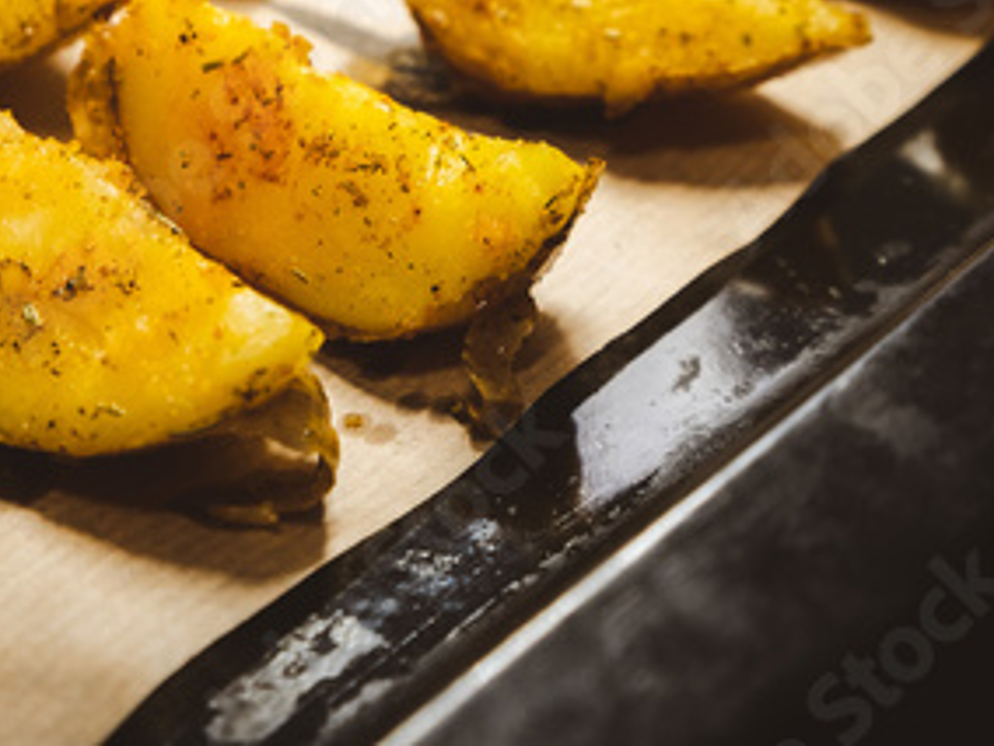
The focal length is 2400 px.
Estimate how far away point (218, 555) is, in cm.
28.9
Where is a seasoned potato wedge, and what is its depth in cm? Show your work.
Pixel: (316, 173)
Endpoints: (85, 61), (533, 271)
Span in pixels = √((533 − 85)² + (271 − 61)²) = 495 px
Physical span ≈ 6.5 cm
Depth = focal length × physical span ÷ span in pixels = 2400 × 6.5 ÷ 495 = 31.5 cm
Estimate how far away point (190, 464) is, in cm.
29.6
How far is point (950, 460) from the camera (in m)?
0.291
